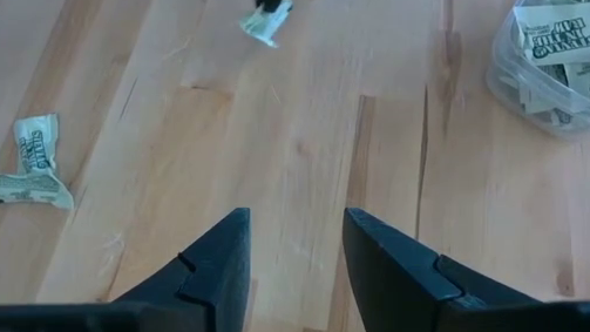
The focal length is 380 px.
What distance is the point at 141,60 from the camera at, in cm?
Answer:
28.4 centimetres
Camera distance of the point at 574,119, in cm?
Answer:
23.4 centimetres
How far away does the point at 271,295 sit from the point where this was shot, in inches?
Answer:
8.8 inches
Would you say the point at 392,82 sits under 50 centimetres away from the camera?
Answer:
yes
